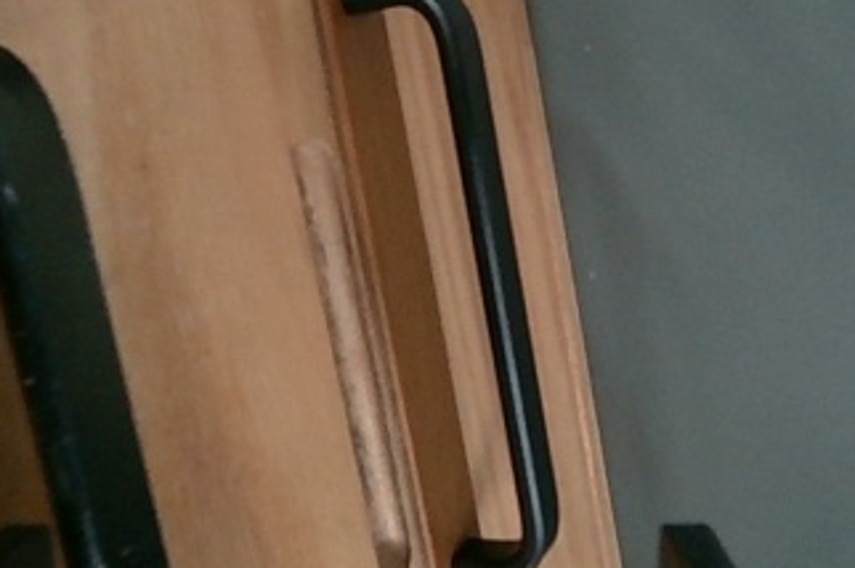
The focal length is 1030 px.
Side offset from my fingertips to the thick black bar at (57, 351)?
Something like 3.8 cm to the left.
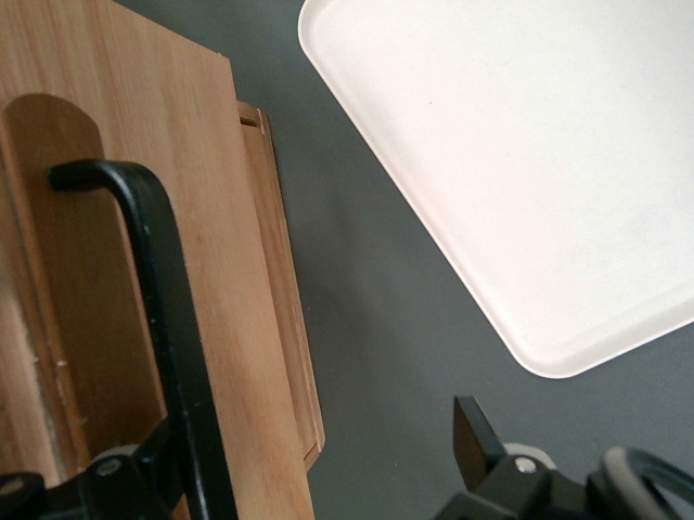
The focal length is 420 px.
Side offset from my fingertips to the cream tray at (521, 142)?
Something like 14.0 cm to the right.
